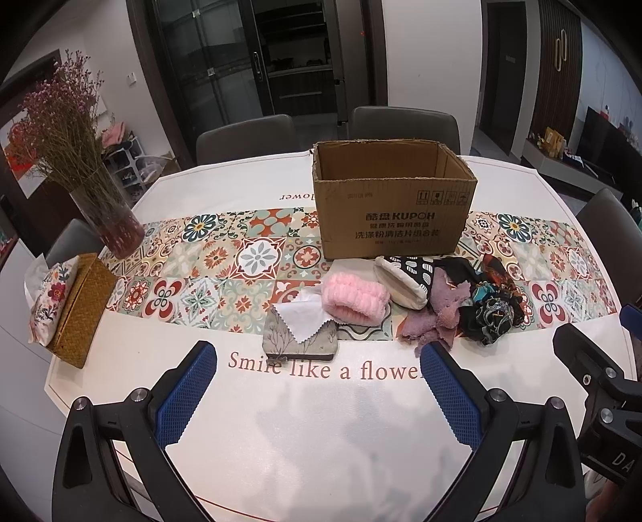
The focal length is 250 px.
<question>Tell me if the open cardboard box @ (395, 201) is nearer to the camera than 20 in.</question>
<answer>Yes</answer>
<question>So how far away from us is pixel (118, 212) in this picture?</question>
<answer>46.0 cm</answer>
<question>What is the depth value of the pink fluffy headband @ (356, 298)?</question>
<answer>30.7 cm</answer>
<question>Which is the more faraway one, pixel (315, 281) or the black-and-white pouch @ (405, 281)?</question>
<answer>Pixel (315, 281)</answer>
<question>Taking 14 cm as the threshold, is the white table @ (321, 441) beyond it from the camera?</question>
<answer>Yes</answer>
